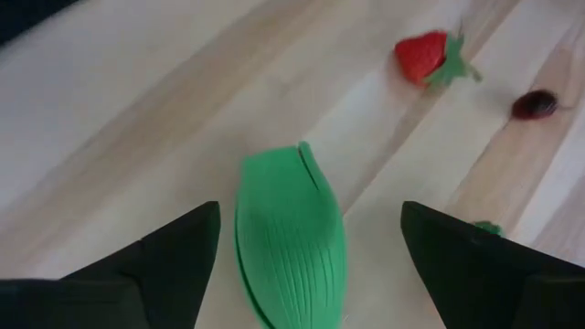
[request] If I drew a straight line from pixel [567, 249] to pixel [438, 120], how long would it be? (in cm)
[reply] 11.5 cm or so.
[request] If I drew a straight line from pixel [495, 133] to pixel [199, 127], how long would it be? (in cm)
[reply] 18.8 cm or so.
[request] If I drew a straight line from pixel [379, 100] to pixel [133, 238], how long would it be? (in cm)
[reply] 15.5 cm or so.
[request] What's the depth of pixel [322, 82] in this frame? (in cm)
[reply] 17.8 cm from the camera.
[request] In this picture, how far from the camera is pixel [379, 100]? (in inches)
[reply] Looks like 7.2 in.
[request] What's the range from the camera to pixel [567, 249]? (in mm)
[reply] That's 185 mm.
